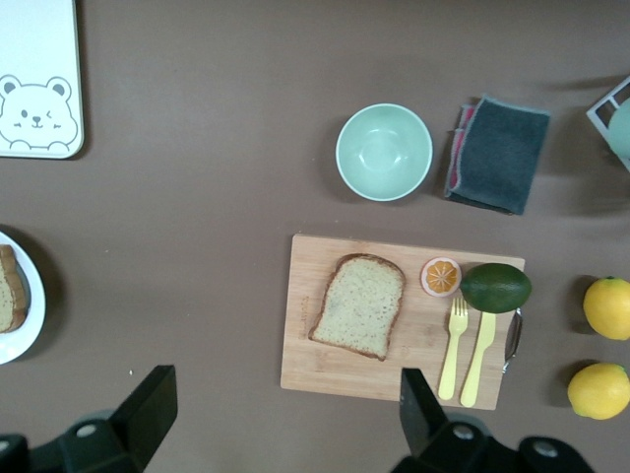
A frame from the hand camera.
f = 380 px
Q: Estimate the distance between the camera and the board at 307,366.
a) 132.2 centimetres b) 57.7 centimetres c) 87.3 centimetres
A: b
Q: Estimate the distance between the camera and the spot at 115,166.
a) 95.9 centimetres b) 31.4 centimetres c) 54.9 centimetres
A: c
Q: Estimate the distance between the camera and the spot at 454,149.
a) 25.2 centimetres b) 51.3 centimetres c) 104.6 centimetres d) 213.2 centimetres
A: b
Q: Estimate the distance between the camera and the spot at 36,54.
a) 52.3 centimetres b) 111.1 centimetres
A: a
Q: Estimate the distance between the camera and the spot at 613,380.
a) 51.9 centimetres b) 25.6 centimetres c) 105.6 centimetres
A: a
